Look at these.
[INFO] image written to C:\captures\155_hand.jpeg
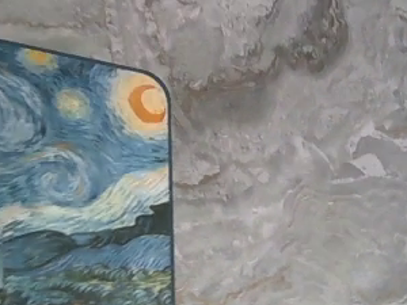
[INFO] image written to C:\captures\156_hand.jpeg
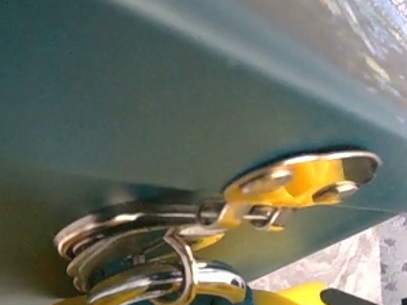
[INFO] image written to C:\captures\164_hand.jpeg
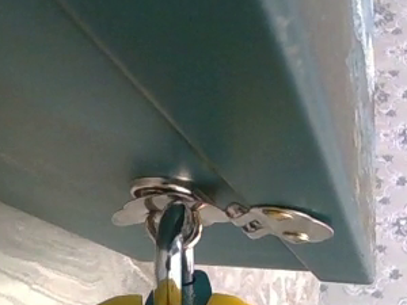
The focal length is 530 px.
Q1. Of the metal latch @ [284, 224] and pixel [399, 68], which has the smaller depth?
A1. The metal latch @ [284, 224].

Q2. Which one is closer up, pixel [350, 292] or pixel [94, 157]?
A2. Pixel [94, 157].

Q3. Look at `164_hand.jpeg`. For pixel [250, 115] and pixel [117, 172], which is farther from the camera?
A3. Pixel [117, 172].

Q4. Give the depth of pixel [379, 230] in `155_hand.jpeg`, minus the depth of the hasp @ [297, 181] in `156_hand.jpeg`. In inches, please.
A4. 13.8 inches.

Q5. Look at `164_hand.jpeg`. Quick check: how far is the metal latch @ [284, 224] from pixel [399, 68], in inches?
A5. 27.2 inches.

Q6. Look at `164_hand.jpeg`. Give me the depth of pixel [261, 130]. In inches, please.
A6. 2.6 inches.

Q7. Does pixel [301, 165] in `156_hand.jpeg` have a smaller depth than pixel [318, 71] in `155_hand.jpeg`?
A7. Yes.

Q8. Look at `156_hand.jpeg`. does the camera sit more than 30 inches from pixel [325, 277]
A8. No.

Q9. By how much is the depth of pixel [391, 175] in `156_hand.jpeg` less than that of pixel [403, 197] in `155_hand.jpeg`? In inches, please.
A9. 14.3 inches.

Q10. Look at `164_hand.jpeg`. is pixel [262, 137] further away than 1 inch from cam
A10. Yes.

